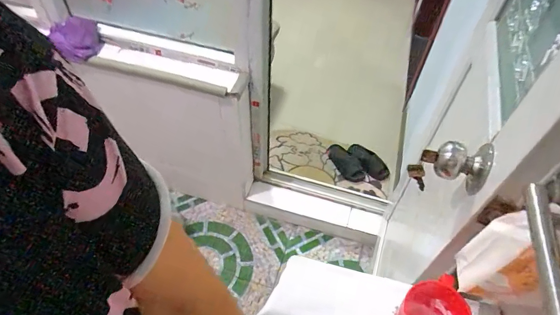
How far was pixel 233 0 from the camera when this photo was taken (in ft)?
3.144

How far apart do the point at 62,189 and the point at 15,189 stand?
26 mm

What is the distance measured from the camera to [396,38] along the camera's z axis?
1160 mm

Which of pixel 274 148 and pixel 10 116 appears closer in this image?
pixel 10 116

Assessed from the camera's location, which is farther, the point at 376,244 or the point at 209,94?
the point at 376,244

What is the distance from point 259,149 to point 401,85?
62.3 cm

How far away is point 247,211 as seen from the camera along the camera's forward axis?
1.467 m

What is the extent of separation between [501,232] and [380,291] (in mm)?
228

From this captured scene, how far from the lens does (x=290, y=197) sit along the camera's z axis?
1.439 meters

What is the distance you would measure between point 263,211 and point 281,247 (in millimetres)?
162

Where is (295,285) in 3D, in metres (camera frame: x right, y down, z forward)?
(0.025, 0.210, 0.569)

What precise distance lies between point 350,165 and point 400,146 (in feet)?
1.281

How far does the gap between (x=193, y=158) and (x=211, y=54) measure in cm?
45.1

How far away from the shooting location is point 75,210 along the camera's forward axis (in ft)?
0.721

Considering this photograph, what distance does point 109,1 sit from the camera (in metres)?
1.128

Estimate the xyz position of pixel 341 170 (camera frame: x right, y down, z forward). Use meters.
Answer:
(0.312, 0.066, 1.747)

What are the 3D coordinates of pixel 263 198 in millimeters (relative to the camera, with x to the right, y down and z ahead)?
(-68, 170, 1425)

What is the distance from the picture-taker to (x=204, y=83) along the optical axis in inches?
42.29

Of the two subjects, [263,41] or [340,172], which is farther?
[340,172]

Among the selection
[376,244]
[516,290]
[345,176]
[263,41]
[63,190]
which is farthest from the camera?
[345,176]

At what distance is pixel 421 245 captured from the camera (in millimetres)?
1280

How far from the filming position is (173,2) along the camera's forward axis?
3.483 ft

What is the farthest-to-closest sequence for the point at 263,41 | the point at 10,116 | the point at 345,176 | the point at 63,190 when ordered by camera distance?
1. the point at 345,176
2. the point at 263,41
3. the point at 63,190
4. the point at 10,116
